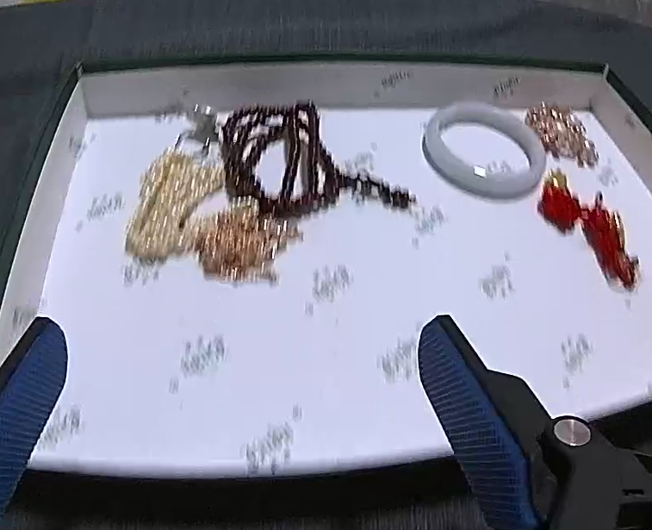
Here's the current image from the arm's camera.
estimated 3D distance, the point at [595, 85] to the point at [333, 156] (centimetres)	19.2
farther object (the point at [264, 410] | the point at [595, 85])	point at [595, 85]
true distance the point at [232, 429] to the point at [283, 156] (centimetres)	14.3
the point at [412, 333] to the point at [264, 410] dist (centimetres)	6.5
the point at [333, 156] camera distance (centimetres)	26.6
depth at the point at [412, 333] (centimetres)	20.7
the point at [540, 477] camera depth (centimetres)	7.6
